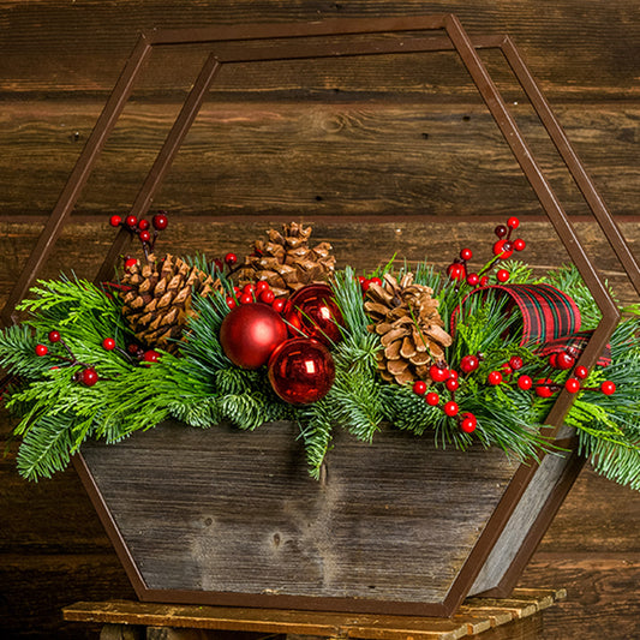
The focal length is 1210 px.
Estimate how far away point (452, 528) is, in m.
0.899
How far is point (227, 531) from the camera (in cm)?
94.2
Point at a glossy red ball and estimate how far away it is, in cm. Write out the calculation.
Pixel: (251, 334)
Edges: (228, 357), (275, 311)
Apparent span = sqrt((275 - 228)**2 + (357 - 311)**2) = 66 px
Real span ~ 4.8 cm
Depth = focal length * real span / apparent span = 1210 * 4.8 / 66 = 88.0 cm
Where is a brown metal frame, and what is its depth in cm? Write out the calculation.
Pixel: (346, 48)
Edges: (240, 29), (533, 548)
Apparent span = sqrt((533 - 240)**2 + (548 - 29)**2) = 596 px
Real span ~ 48.1 cm
Depth = focal length * real span / apparent span = 1210 * 48.1 / 596 = 97.7 cm
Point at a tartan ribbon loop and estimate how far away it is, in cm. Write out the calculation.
Pixel: (542, 318)
Edges: (473, 289), (610, 352)
Apparent span = sqrt((610 - 473)**2 + (352 - 289)**2) = 151 px
Real span ~ 11.1 cm
Depth = focal length * real span / apparent span = 1210 * 11.1 / 151 = 88.9 cm
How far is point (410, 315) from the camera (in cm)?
87.9
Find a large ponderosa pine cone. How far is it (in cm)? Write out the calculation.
Pixel: (406, 328)
Edges: (389, 274), (417, 380)
Apparent span = sqrt((417 - 389)**2 + (380 - 274)**2) = 110 px
Real span ~ 7.9 cm
Depth = focal length * real span / apparent span = 1210 * 7.9 / 110 = 86.9 cm
